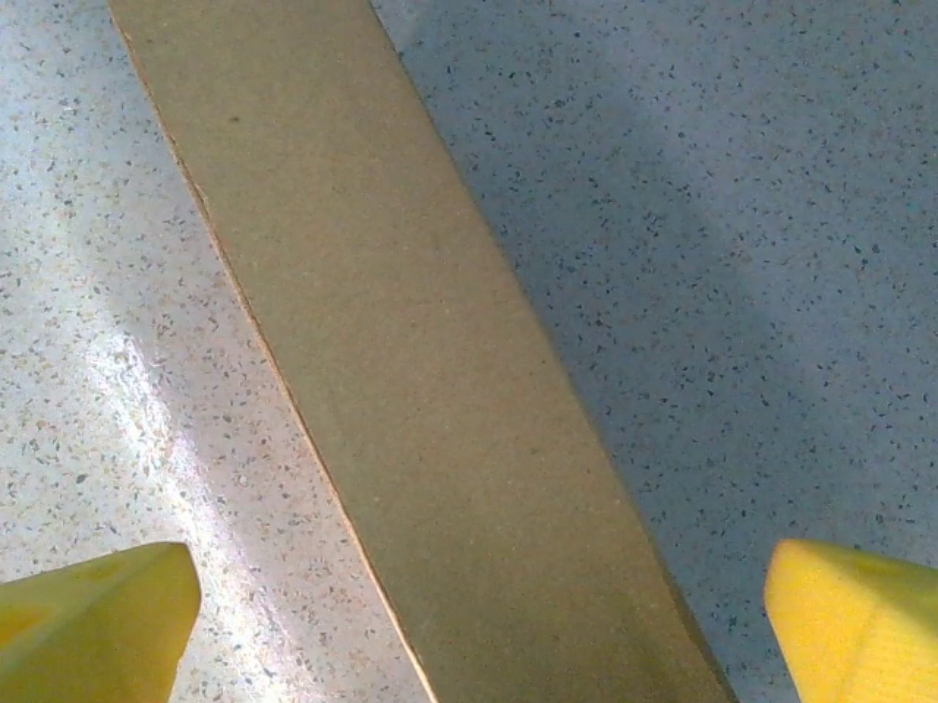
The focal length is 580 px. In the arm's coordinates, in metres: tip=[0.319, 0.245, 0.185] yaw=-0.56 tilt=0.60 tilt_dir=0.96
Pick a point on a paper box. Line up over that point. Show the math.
Paper box: pixel (397, 365)
Going straight down, the gripper lands at: (477, 556)
Gap right in the picture ≈ -0.014 m
Gap up in the picture ≈ 0.035 m
Picture right, in the arm's axes = (cos(yaw), sin(yaw)) = (cos(-0.56), sin(-0.56)) = (0.847, -0.531)
Picture up, in the arm's axes = (-sin(yaw), cos(yaw)) = (0.531, 0.847)
Move = gap right * picture right + gap up * picture up = -0.014 * (0.847, -0.531) + 0.035 * (0.531, 0.847) = (0.007, 0.037) m
Target = tip + move = (0.319, 0.245) + (0.007, 0.037) = (0.326, 0.282) m
Distance to move = sqrt(0.007^2 + 0.037^2) = 0.038 m
Lined up to begin with (within 0.02 m)? 0.038 >= 0.02, so no
